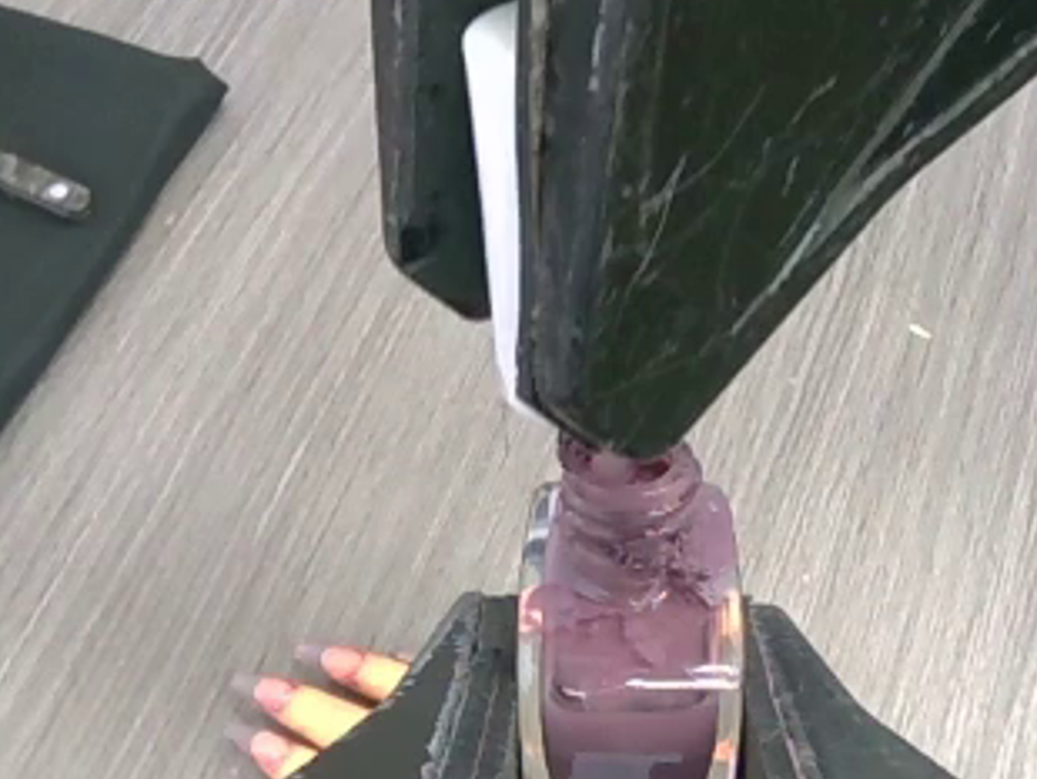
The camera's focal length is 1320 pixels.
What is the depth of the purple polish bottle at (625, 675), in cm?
11.6
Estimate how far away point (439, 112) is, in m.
0.10
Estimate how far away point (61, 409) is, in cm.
44.4
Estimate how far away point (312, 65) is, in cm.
52.4
